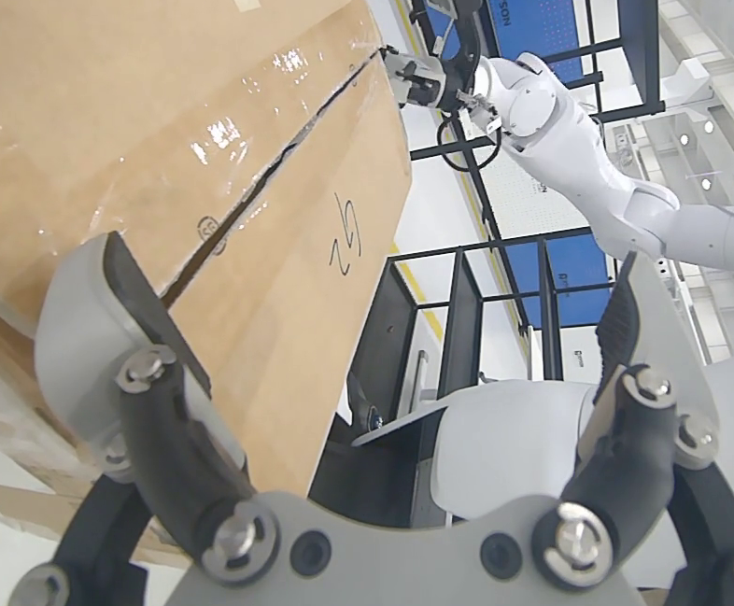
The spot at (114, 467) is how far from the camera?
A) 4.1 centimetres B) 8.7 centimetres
B)
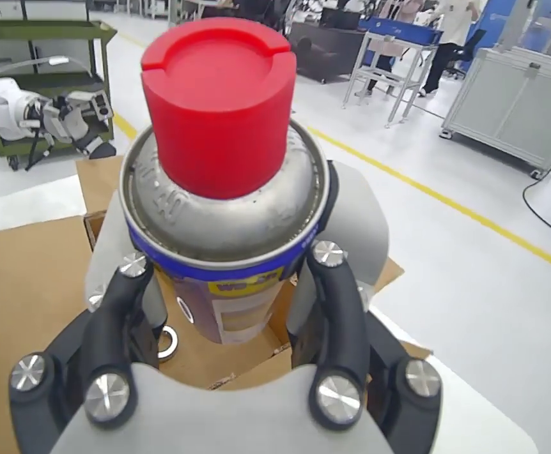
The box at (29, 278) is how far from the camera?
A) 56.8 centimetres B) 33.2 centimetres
B)
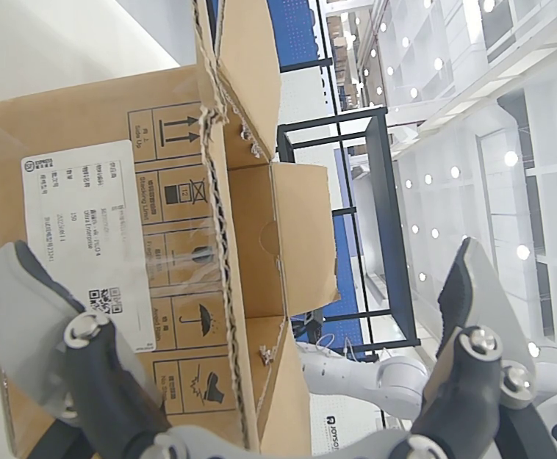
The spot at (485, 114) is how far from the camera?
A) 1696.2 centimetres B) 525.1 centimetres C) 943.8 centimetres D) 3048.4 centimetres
B)
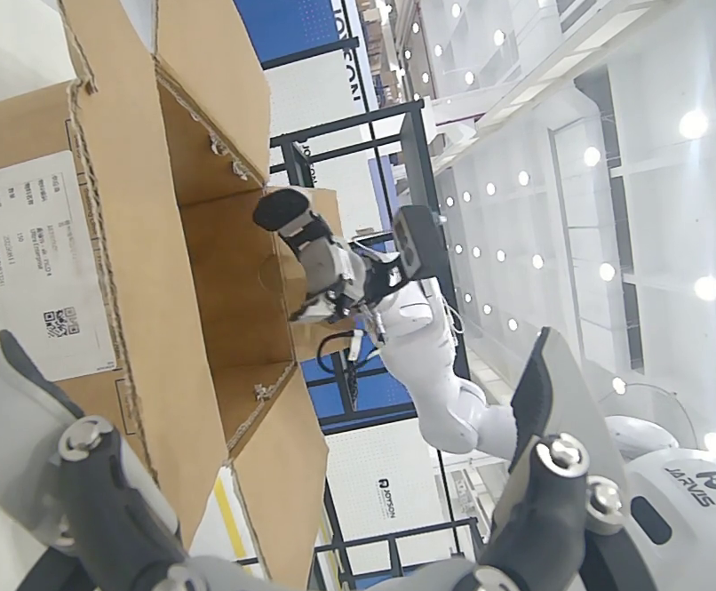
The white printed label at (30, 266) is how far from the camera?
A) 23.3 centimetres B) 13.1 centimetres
A)
